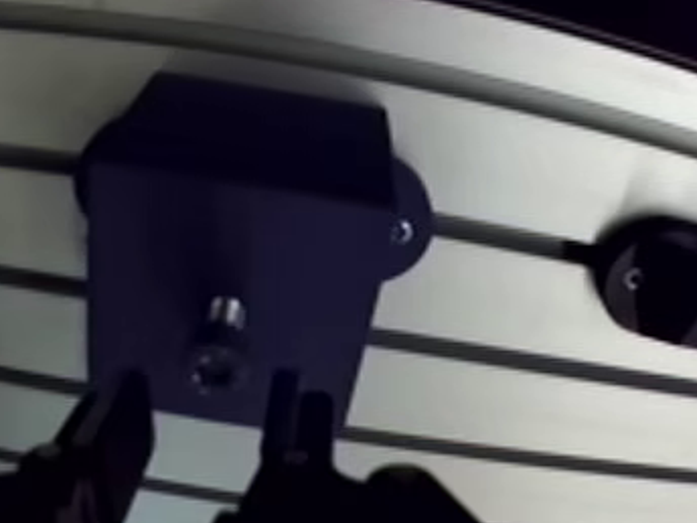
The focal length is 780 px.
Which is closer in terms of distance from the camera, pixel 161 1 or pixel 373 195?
pixel 373 195

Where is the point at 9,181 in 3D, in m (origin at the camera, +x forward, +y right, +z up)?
(0.255, -0.119, 0.030)

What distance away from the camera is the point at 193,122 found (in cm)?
20.4

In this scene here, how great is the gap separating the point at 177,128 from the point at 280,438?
0.301ft

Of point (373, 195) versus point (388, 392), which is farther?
point (388, 392)

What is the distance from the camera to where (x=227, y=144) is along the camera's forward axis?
0.197 m

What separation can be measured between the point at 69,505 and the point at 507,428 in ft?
0.736

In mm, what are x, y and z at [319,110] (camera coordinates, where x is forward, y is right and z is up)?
(229, -9, 45)

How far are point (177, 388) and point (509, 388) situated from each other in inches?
5.67

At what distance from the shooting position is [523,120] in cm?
24.3

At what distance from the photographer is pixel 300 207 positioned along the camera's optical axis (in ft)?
0.595

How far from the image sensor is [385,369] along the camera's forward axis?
29.5 centimetres

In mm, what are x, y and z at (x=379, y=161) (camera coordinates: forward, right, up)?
(205, 8, 27)

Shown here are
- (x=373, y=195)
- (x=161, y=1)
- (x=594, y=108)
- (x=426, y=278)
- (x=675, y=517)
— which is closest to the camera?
(x=373, y=195)

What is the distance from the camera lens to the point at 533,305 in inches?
10.98

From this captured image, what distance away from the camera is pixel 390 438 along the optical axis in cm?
31.9

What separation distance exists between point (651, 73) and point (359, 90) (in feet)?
0.311

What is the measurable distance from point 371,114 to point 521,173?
5.5 cm

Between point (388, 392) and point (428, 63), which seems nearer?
point (428, 63)

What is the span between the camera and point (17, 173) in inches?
9.95

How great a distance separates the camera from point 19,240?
26.7 cm

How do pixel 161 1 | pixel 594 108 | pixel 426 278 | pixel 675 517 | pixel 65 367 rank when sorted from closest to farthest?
pixel 161 1, pixel 594 108, pixel 426 278, pixel 65 367, pixel 675 517

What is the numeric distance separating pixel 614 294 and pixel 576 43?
3.54 inches
